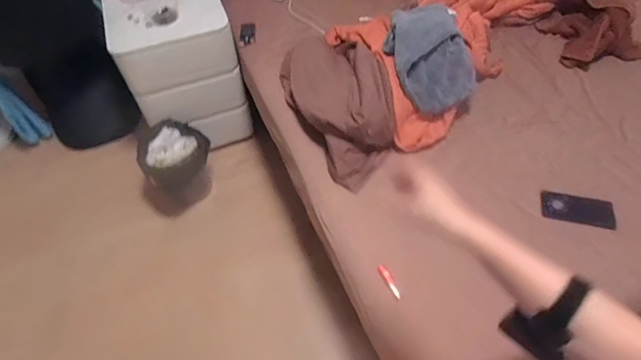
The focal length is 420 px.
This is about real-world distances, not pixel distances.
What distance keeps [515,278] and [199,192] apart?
1.31m

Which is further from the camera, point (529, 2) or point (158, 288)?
point (158, 288)

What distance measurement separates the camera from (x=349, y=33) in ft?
4.16

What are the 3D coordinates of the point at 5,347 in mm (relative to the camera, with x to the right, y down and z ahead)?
(-1169, 621, 1587)

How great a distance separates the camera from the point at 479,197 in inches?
40.98

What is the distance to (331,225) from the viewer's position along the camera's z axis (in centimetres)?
102.4

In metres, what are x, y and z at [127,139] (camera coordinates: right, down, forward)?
(-0.837, -0.177, 1.830)

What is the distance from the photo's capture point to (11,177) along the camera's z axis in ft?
5.49

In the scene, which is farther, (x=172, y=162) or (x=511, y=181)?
(x=172, y=162)

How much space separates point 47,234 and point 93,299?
343 mm

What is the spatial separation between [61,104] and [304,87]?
1135 mm

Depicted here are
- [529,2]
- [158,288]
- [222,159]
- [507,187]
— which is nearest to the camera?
[507,187]

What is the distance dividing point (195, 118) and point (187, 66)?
203mm

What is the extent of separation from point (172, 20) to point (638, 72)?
58.44 inches

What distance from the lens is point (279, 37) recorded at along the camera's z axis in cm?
139.3

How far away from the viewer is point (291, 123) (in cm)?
119.8

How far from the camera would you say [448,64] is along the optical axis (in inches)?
42.15

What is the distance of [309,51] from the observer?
1.25 meters

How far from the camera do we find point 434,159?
1065 millimetres

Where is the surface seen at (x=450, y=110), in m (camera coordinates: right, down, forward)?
(0.349, -0.187, 1.112)

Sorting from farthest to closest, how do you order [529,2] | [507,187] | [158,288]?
[158,288] → [529,2] → [507,187]

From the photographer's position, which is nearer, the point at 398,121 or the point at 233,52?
the point at 398,121

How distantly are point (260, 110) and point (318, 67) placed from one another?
29.9 centimetres
